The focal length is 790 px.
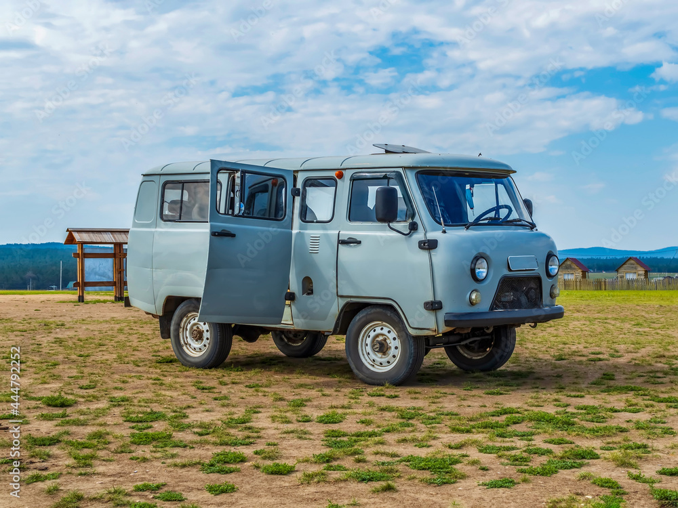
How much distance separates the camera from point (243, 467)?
19.6 feet

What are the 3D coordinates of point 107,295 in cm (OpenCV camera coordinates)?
(-1028, 185, 3519)

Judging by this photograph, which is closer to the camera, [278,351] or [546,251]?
[546,251]

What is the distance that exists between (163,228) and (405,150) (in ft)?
12.5

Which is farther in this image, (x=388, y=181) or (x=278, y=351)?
(x=278, y=351)

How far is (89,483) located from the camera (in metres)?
5.51

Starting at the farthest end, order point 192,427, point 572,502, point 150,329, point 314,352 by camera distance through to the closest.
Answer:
1. point 150,329
2. point 314,352
3. point 192,427
4. point 572,502

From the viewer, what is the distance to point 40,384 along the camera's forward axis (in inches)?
392

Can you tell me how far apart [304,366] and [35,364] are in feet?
13.1

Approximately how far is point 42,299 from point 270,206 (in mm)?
21677

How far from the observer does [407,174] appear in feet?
32.2

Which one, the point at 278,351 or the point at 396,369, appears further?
the point at 278,351

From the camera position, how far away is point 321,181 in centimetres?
1066

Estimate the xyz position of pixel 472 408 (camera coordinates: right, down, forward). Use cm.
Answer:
(142, 165, 848)

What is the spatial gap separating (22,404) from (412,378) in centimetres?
461

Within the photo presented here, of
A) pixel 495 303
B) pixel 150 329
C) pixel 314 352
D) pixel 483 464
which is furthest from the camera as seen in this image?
pixel 150 329

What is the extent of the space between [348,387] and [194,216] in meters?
3.52

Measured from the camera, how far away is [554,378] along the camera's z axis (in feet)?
35.4

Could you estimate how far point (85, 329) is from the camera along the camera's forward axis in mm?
17766

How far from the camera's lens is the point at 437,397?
9.18 meters

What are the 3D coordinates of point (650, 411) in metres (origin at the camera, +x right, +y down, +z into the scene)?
(3.22, 1.63, 8.20)

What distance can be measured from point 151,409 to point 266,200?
11.4ft

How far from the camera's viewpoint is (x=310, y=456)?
6.28 metres
